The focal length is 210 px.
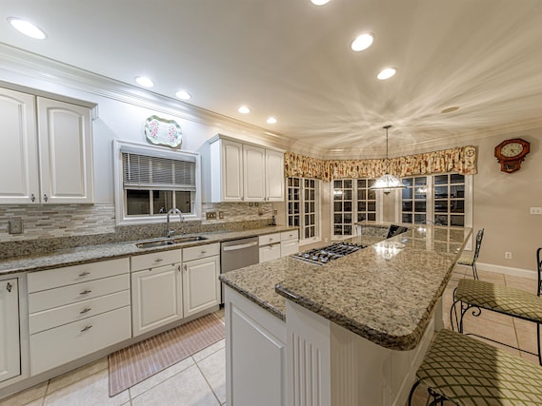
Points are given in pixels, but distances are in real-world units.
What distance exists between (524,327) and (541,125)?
320cm

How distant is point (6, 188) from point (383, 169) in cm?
569

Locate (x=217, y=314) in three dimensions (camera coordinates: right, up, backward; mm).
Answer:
(-643, -1337, -2510)

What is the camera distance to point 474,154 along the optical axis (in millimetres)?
3878

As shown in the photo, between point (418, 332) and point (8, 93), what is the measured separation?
9.27 feet

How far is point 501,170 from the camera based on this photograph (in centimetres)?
370

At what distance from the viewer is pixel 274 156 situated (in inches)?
143

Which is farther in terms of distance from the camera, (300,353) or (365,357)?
(365,357)

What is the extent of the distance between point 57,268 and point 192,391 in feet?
4.46

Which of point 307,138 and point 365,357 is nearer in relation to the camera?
point 365,357

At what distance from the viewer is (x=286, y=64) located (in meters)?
1.96

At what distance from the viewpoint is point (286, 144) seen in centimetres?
427

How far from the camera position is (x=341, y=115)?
3.12 m

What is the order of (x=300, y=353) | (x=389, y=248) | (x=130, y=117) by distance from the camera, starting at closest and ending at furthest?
(x=300, y=353) < (x=389, y=248) < (x=130, y=117)

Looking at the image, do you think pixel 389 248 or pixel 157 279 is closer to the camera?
pixel 389 248

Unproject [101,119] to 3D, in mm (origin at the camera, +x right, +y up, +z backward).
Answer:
(-1827, 902, -2224)

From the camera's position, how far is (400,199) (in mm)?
4799

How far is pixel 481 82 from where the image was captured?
2258 millimetres

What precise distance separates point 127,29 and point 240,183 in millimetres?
1970

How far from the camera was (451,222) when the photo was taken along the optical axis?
4231 millimetres

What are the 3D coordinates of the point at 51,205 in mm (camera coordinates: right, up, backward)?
(-2073, -27, -1944)

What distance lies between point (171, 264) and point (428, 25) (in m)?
2.94

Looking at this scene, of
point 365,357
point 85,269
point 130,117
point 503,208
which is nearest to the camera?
point 365,357
